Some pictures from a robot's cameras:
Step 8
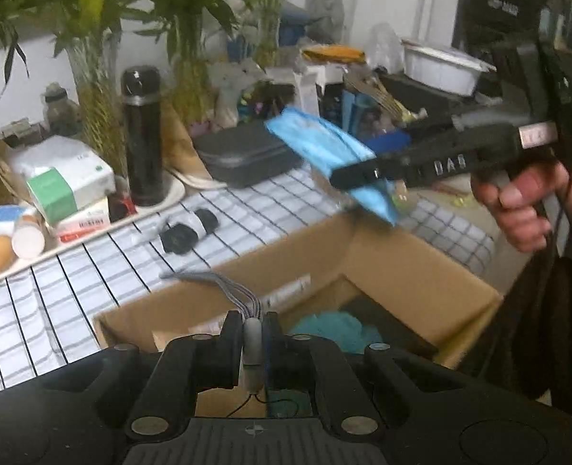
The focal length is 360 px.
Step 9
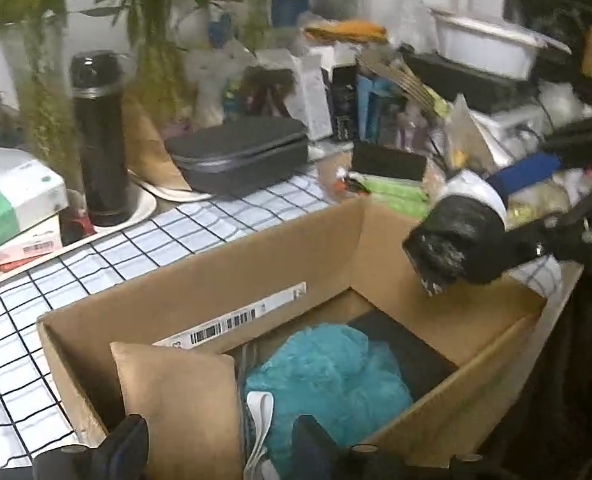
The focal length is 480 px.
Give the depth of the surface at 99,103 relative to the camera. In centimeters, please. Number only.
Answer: 53.9
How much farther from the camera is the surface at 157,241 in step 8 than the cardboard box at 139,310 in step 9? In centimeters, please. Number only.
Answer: 24.9
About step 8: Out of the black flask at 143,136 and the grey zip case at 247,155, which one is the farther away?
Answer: grey zip case
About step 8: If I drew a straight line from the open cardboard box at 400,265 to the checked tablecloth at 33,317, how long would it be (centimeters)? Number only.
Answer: 44.6
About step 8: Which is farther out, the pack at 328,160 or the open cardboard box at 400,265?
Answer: open cardboard box
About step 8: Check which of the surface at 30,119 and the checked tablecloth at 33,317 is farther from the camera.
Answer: surface at 30,119
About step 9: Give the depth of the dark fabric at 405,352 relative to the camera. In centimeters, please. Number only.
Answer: 35.1
